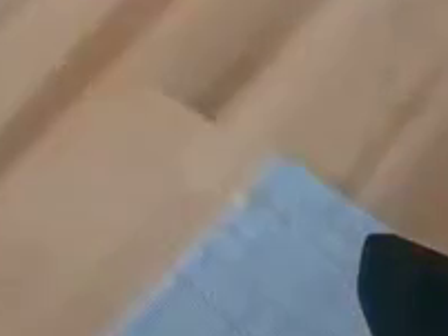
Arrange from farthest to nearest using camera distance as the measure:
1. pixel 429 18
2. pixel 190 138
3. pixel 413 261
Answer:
pixel 429 18
pixel 190 138
pixel 413 261

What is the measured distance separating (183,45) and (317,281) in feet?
0.318

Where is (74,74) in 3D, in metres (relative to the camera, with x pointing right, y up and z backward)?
(-0.055, 0.034, -0.259)

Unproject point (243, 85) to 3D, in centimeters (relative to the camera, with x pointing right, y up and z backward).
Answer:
(0.6, 2.9, -26.3)

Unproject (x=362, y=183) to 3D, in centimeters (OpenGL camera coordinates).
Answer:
(4.3, -0.5, -25.0)

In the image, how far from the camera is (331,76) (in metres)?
0.267

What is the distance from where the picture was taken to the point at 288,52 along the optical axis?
0.270 meters

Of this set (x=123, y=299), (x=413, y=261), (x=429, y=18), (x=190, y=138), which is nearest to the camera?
(x=413, y=261)

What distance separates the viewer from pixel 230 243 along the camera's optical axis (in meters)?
0.236

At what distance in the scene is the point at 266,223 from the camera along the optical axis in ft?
0.788

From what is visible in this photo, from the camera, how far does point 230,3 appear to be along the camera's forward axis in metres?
0.278

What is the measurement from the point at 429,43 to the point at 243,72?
0.066m

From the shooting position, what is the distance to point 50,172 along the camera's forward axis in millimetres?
242

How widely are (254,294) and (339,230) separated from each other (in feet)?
0.114

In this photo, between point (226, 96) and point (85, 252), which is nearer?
point (85, 252)

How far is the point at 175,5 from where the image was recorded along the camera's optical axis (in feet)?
0.906

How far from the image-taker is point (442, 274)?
0.099 m

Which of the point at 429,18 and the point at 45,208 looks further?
the point at 429,18

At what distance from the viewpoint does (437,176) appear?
0.832ft

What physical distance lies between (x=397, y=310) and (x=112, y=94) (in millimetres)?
170

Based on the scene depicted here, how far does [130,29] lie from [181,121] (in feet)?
0.143
